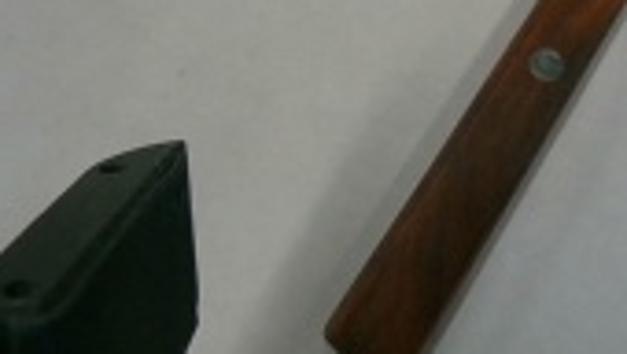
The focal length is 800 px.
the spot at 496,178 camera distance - 139mm
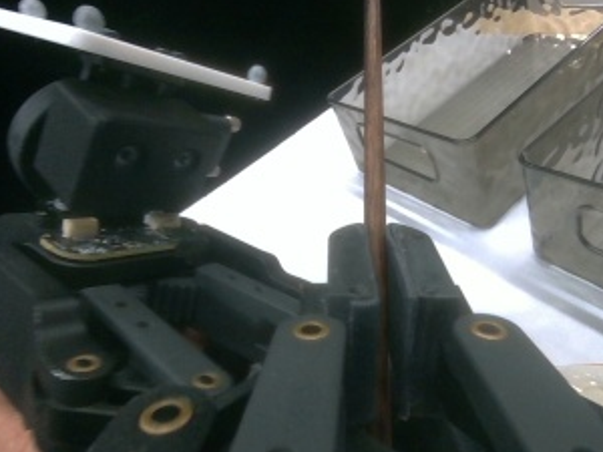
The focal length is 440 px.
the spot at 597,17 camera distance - 388mm
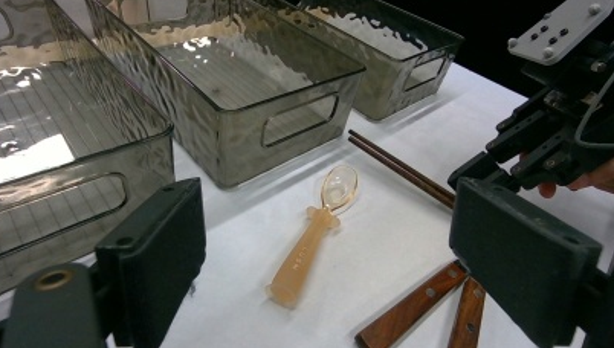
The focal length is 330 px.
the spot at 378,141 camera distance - 355mm
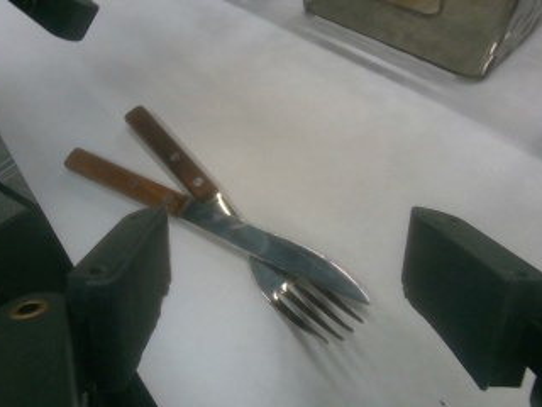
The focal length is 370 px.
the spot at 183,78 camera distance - 275mm
